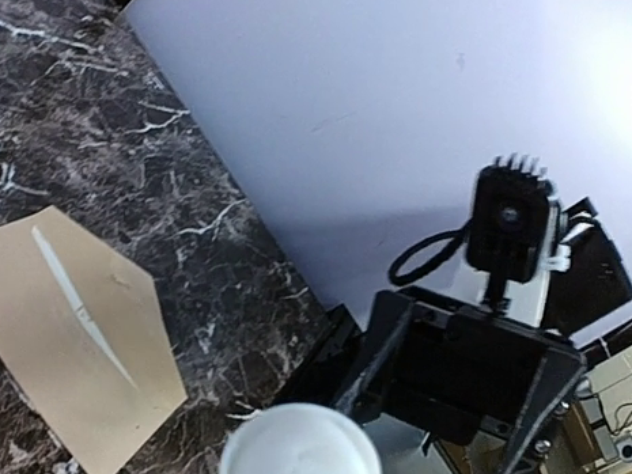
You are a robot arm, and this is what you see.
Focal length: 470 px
camera to point [506, 367] distance pls
(Unit: cm)
Answer:
20.4 centimetres
camera to the envelope at [6, 283] distance pls
(Unit: cm)
Answer:
31.1 centimetres
camera to point [570, 97] distance pls
(Unit: cm)
Answer:
61.2 centimetres
camera to point [320, 27] distance pls
(Unit: cm)
Answer:
70.7 centimetres
camera to point [48, 74] distance pls
(Unit: cm)
Answer:
47.9 centimetres
camera to point [76, 425] distance pls
(Unit: cm)
Answer:
29.7 centimetres
